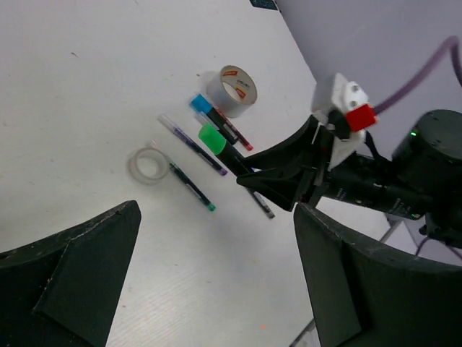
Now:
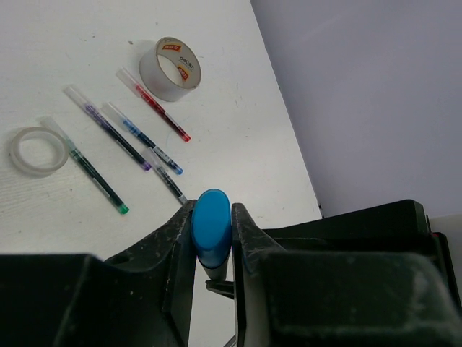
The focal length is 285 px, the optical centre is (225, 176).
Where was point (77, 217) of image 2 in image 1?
[180, 215]
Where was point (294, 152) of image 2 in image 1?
hidden
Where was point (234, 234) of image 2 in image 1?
on the gripper
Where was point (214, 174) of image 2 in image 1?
hidden
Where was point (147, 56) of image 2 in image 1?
[213, 84]
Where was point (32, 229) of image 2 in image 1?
[151, 224]
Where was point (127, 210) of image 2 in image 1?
[214, 207]
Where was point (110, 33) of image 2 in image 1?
[183, 70]
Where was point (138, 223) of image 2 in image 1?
[224, 218]
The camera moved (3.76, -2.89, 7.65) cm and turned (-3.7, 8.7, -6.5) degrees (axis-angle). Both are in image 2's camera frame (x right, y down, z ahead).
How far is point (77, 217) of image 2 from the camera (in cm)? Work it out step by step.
In image 1: (180, 215)
Lens distortion: small
With the camera's turn undone = (180, 215) rotated by (3.7, -8.7, 6.5) degrees = (131, 189)
Disparity in x = 131 - 77 = 54 px
Pixels from centre = 131 - 225 = -94 px
Depth = (focal length · move right - pixels from centre · move ahead) / disparity = (285 · 3.76 - (-94) · 7.65) / 54 = (1071.6 - (-719.1)) / 54 = 1790.7 / 54 = 33.2 cm
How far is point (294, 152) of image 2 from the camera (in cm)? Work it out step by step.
In image 1: hidden, so can't triangulate
Estimated depth ≈ 69.5 cm
